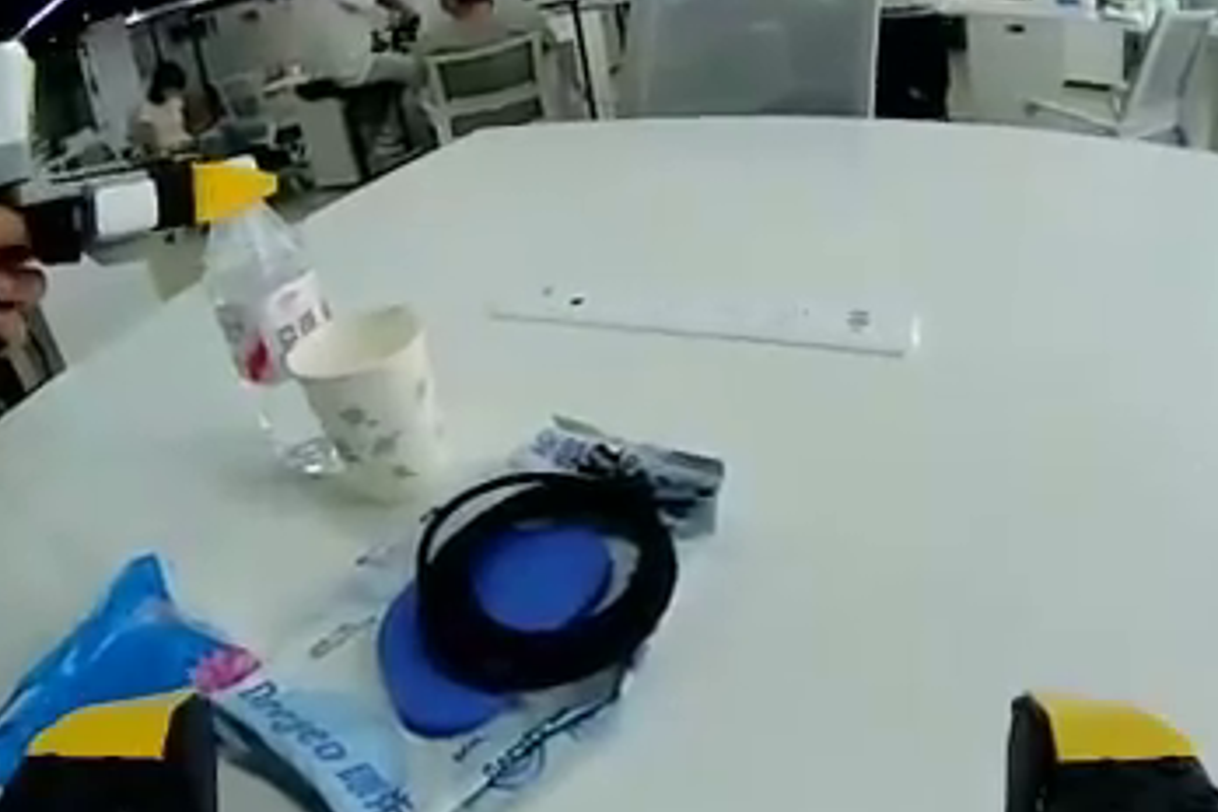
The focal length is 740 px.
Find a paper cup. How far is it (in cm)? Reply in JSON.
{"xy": [372, 432], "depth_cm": 34.2}
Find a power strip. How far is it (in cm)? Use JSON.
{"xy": [831, 327], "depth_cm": 45.3}
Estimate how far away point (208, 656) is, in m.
0.260
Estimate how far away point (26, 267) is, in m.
0.250
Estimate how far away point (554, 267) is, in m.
0.610
